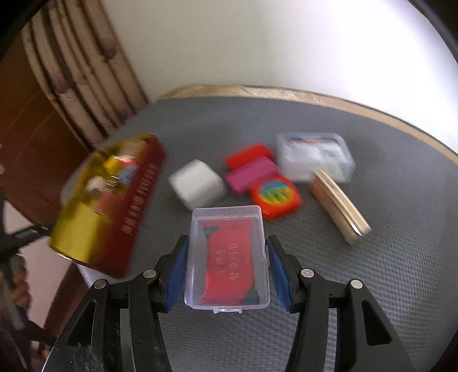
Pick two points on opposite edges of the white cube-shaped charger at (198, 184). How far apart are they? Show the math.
Physical size ≈ 5.1 cm
Endpoints: (179, 199), (215, 172)
Size in pixels = √((215 - 179)² + (199 - 172)²) = 45 px
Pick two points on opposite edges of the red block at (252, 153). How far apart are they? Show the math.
Physical size ≈ 6.3 cm
Endpoints: (225, 162), (270, 149)
Size in pixels = √((270 - 225)² + (162 - 149)²) = 47 px
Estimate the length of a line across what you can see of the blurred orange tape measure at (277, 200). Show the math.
Physical size ≈ 4.3 cm
Endpoints: (265, 181), (287, 215)
Size in pixels = √((287 - 265)² + (215 - 181)²) = 40 px
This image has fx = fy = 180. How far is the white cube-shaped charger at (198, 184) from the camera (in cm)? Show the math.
Depth = focal length · physical size / size in pixels = 180 · 5.1 / 45 = 20.4 cm
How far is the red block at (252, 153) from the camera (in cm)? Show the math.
Depth = focal length · physical size / size in pixels = 180 · 6.3 / 47 = 24.1 cm
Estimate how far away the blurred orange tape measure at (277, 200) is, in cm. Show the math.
Depth = focal length · physical size / size in pixels = 180 · 4.3 / 40 = 19.4 cm
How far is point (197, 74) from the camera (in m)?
0.511
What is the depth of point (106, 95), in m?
0.601
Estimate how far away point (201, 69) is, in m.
0.484
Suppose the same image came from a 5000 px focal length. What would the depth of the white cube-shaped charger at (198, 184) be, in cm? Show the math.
Depth = focal length · physical size / size in pixels = 5000 · 5.1 / 45 = 566.7 cm
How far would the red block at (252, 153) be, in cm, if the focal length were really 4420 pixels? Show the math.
Depth = focal length · physical size / size in pixels = 4420 · 6.3 / 47 = 592.5 cm
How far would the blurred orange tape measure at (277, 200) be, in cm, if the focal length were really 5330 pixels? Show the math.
Depth = focal length · physical size / size in pixels = 5330 · 4.3 / 40 = 573.0 cm
